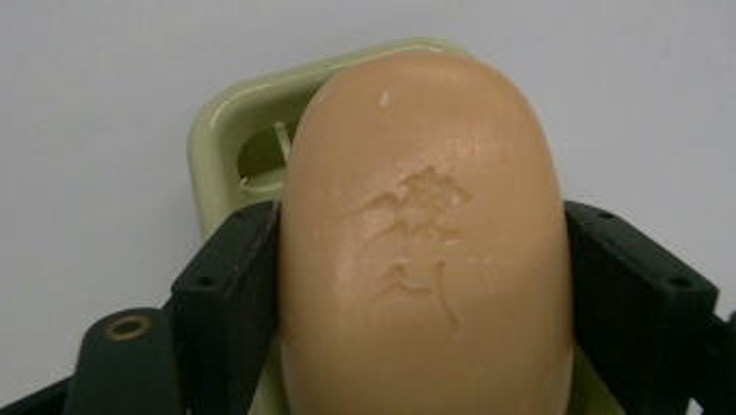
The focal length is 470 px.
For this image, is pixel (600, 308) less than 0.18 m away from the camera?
yes
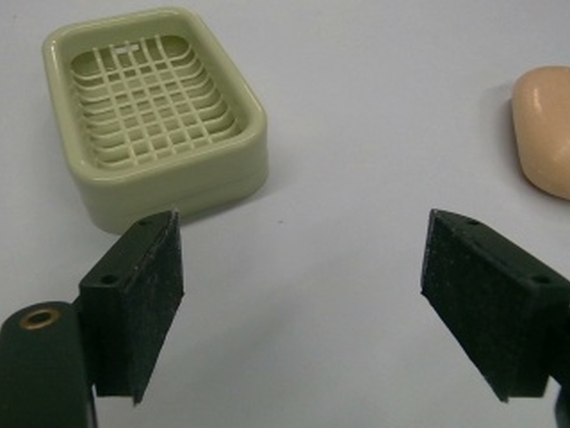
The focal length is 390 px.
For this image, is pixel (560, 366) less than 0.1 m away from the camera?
yes
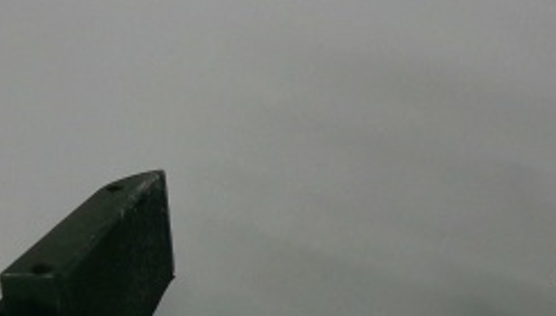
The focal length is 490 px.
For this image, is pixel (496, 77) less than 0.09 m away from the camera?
no
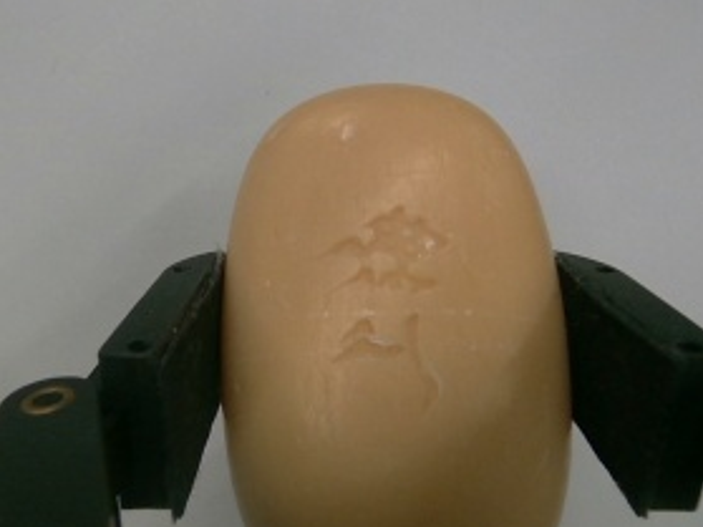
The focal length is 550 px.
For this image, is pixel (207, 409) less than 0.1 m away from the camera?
yes
